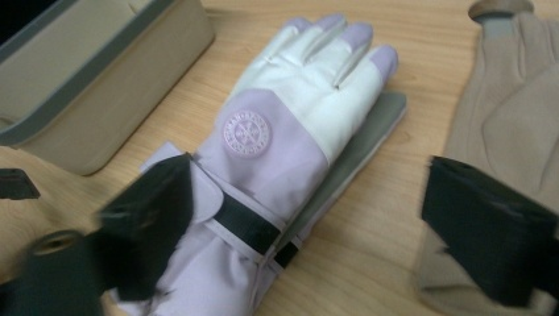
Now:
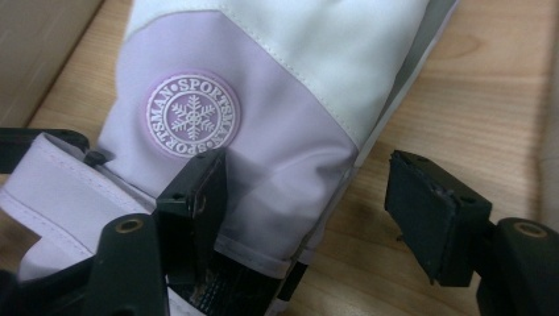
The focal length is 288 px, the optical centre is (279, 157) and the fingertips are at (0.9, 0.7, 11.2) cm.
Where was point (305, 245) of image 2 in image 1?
[297, 232]
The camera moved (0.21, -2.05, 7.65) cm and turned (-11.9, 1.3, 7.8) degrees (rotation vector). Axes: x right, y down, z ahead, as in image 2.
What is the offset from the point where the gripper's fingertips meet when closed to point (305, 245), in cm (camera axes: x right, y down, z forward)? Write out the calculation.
In image 1: (297, 232)
Lens distortion: small
With the camera's turn undone = (297, 232) rotated by (11.9, -1.3, -7.8) degrees = (296, 168)
Parallax in y = 168 - 245 = -77 px
Pixels from centre = 168 - 157 = 11 px
Depth = (focal length × move down - pixels from centre × move ahead) / parallax = (288 × (-2.05) - 11 × 7.65) / (-77) = (-590.4 - 84.15) / (-77) = -674.55 / (-77) = 8.8 cm
Right of the camera = (x - centre x) × depth / focal length = (305 - 279) × 8.8 / 288 = 0.8 cm
Down from the camera = (y - centre y) × depth / focal length = (245 - 157) × 8.8 / 288 = 2.7 cm
From the fingertips = (right, down, depth) - fingertips = (0.8, 2.7, 8.8) - (0.9, 0.7, 11.2) = (-0.1, 2.0, -2.4) cm
Would the fingertips close on that exact spot? maybe
